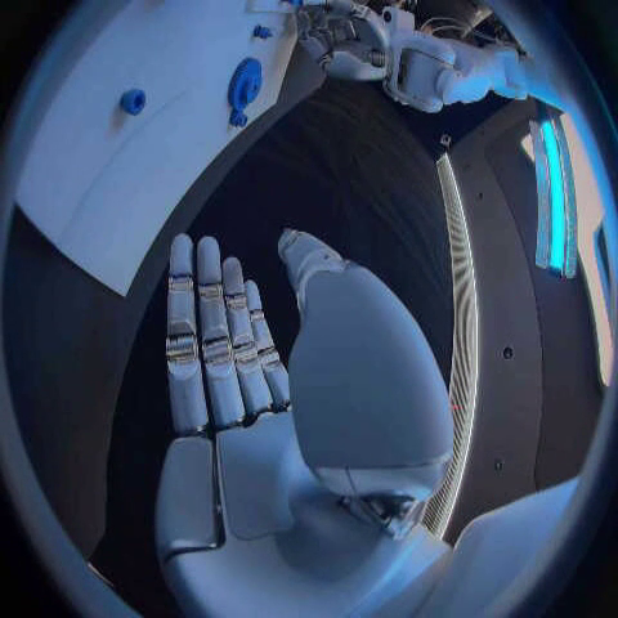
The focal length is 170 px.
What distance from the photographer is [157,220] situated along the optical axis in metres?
0.145

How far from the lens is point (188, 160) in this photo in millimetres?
149

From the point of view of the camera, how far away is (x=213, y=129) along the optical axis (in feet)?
0.513

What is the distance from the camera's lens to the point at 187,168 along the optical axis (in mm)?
155

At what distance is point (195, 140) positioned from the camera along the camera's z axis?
0.141 metres

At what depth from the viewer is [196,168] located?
17.1 centimetres

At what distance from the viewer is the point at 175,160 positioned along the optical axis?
0.129 metres

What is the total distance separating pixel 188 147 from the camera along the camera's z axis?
5.42 inches

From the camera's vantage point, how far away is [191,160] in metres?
0.154
